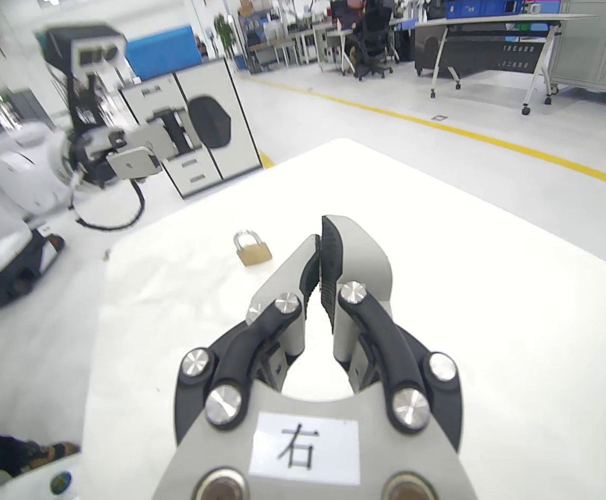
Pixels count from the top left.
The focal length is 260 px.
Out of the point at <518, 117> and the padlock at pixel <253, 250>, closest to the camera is the padlock at pixel <253, 250>.
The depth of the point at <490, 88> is 254 centimetres.
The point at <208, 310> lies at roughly 35 centimetres from the camera.
